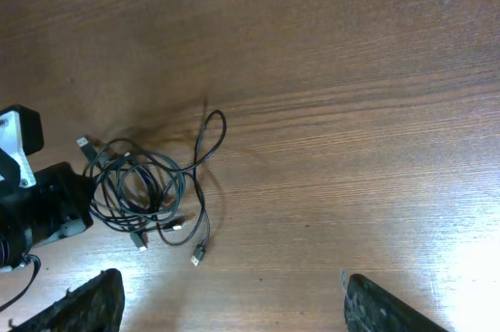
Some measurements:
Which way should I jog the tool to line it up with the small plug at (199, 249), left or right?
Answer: Left
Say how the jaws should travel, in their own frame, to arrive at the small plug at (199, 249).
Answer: Left by 0.050 m / down by 0.188 m / forward by 0.258 m
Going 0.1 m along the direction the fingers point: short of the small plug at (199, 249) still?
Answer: Yes
